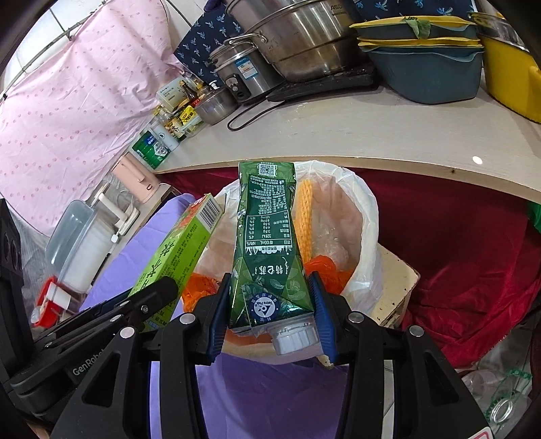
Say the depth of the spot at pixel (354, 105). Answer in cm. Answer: 30.4 centimeters.
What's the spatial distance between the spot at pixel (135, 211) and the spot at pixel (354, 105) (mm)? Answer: 895 millimeters.
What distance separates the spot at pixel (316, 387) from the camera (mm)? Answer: 299 millimeters.
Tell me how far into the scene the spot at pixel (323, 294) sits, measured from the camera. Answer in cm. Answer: 9.5 centimeters.
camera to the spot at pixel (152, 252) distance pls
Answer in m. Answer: 0.432 meters.
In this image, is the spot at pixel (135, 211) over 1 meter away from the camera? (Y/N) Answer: N.
